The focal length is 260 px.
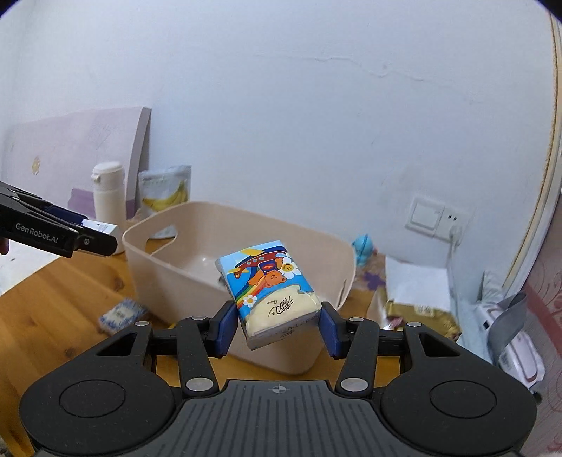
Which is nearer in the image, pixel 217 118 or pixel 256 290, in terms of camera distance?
pixel 256 290

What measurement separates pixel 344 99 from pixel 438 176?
0.294 m

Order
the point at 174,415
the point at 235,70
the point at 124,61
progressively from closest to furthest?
the point at 174,415 < the point at 235,70 < the point at 124,61

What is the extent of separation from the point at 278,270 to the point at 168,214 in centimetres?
31.6

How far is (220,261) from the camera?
157 mm

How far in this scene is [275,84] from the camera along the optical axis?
1.831ft

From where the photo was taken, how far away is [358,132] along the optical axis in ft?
1.826

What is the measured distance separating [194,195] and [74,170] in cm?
53.7

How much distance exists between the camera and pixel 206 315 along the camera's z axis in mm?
277

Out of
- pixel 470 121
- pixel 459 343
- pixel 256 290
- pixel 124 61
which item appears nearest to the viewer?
pixel 256 290

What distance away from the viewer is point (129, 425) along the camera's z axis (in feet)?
0.125

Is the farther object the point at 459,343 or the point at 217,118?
the point at 217,118

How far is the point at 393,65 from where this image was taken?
46.0 centimetres

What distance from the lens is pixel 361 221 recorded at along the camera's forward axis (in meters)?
0.645

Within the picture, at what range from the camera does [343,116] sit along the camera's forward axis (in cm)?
55.0

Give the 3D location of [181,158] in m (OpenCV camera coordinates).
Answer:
(-0.288, -0.262, 0.707)

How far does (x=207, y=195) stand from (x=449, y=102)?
2.302 feet

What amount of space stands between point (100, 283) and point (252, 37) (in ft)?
2.170

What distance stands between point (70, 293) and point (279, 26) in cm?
74.0

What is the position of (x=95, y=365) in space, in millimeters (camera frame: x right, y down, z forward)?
(-52, 33, 55)

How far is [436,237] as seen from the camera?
599 millimetres

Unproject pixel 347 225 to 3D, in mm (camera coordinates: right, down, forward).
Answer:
(178, -57, 658)

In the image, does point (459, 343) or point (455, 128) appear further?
point (455, 128)
